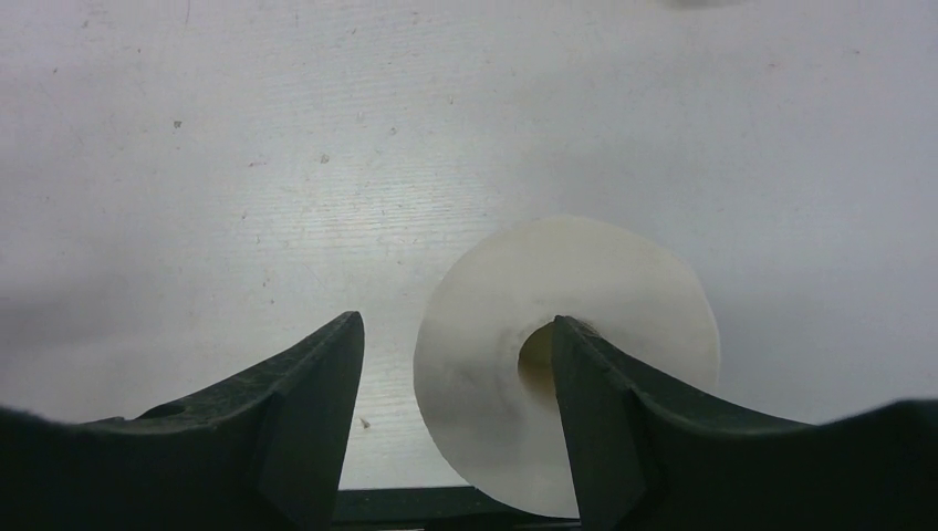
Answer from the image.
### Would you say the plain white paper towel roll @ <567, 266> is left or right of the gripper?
Right.

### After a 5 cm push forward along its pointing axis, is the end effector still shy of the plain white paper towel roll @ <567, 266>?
No.

